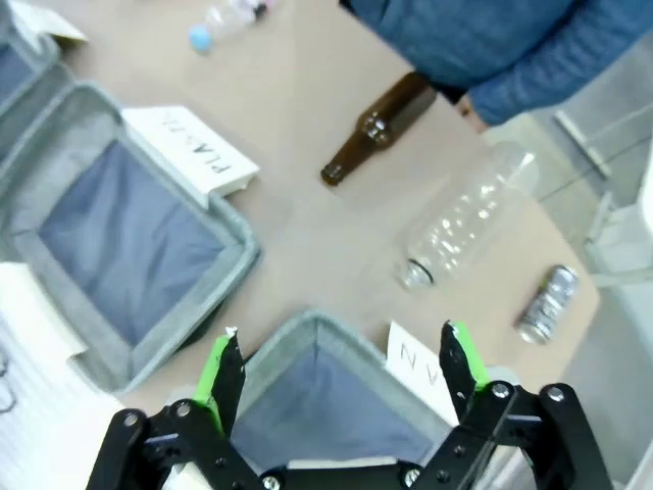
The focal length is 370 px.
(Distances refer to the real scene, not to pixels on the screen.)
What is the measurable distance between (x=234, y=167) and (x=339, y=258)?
0.161 meters

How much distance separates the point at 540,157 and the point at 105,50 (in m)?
1.768

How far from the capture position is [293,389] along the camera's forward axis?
0.405 metres

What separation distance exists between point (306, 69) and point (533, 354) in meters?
0.512

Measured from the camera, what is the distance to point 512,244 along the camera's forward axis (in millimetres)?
486

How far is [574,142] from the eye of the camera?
161.5cm

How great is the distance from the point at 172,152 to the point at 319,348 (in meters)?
0.260

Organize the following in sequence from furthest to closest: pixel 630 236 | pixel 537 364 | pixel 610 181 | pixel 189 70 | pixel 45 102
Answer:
pixel 610 181 → pixel 630 236 → pixel 537 364 → pixel 189 70 → pixel 45 102

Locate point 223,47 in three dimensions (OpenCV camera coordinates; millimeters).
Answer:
(-141, -280, 444)

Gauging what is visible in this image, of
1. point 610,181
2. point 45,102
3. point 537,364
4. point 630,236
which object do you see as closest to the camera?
point 45,102

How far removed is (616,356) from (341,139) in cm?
203.1

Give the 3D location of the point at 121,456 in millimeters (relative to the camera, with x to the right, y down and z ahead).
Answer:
(-54, 53, 77)

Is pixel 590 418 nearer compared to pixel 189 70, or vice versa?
pixel 189 70

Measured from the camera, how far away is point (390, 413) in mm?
420

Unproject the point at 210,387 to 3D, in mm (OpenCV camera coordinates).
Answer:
(-37, 43, 110)

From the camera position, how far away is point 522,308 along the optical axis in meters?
0.478

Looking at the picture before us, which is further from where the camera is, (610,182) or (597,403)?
(610,182)

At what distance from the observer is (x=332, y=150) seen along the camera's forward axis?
45.3cm

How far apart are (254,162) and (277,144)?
36 millimetres

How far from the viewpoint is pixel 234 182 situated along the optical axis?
362 mm

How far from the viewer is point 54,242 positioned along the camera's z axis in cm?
37.1

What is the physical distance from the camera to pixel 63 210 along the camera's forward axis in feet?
1.240
